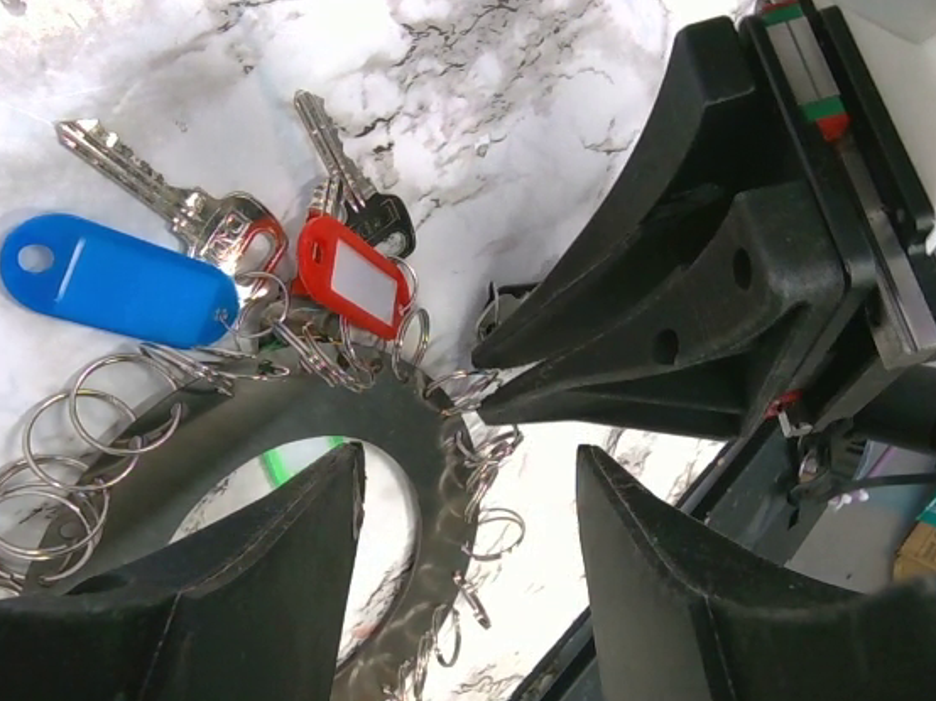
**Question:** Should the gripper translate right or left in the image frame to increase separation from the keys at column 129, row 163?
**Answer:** right

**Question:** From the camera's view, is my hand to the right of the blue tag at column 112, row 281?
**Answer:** yes

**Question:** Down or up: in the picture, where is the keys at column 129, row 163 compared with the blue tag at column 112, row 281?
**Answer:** up

